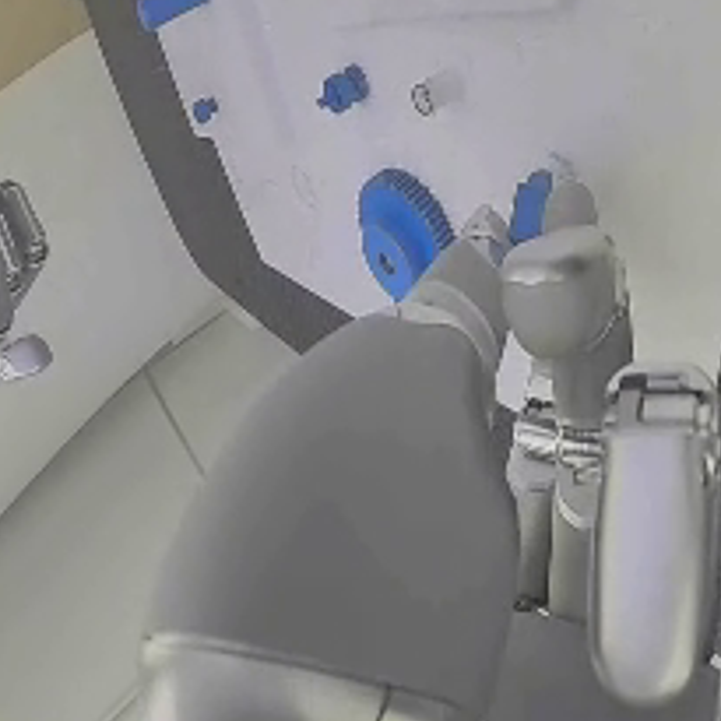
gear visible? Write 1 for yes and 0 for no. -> 1
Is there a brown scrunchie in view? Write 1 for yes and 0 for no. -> 0
